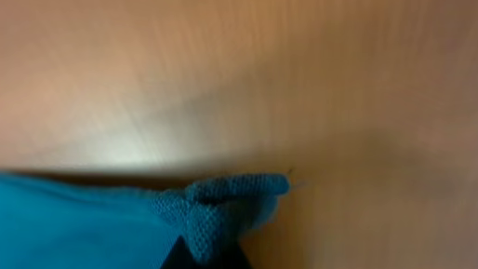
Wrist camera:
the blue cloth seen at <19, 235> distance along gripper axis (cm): 9
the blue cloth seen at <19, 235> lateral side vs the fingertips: left
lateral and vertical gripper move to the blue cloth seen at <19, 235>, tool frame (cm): 13 to the left, then 8 down
